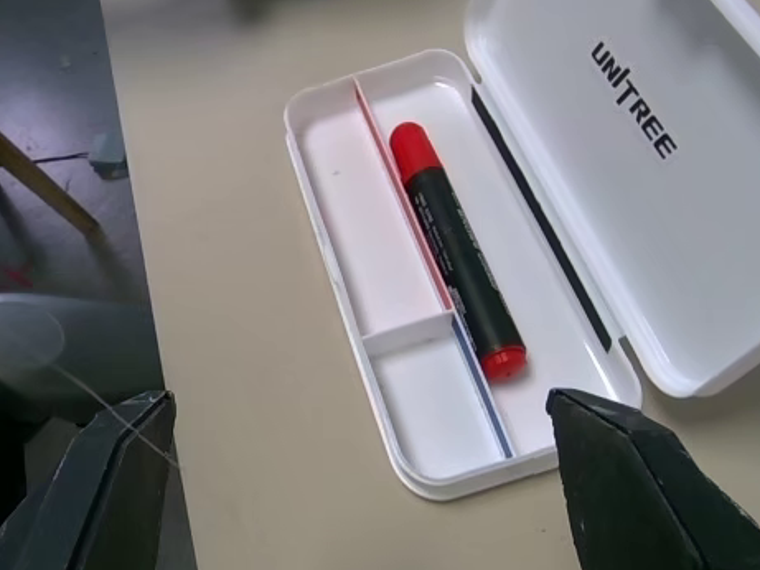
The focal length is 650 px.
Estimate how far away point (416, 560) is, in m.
0.215
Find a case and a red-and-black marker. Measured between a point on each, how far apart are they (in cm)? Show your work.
Case: at (643, 155), depth ≈ 21.0 cm
Red-and-black marker: at (467, 277), depth ≈ 24.0 cm
Offset across the image ≈ 6.2 cm
Depth offset = 24.0 − 21.0 = 3.0 cm
Total distance = √(offset across the image² + depth offset²) = √(6.2² + 3.0²) = 6.9 cm
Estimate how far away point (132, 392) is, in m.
0.474
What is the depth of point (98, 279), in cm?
119.7
